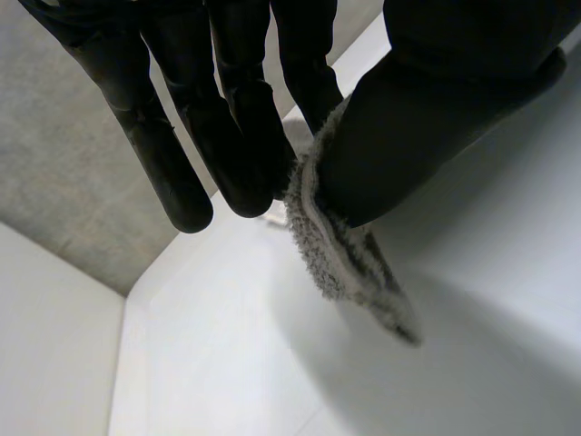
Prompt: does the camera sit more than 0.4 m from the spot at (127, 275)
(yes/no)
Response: yes

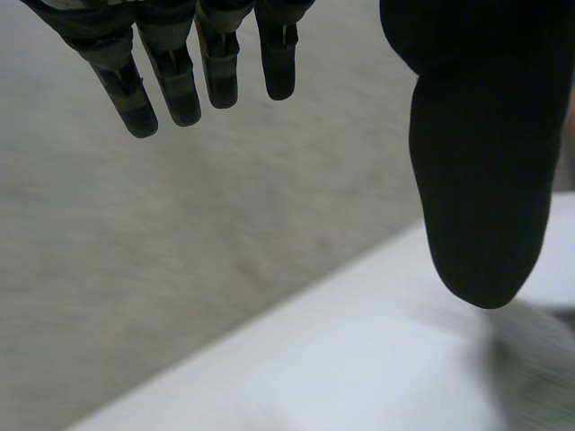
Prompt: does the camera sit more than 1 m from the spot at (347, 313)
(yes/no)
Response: no

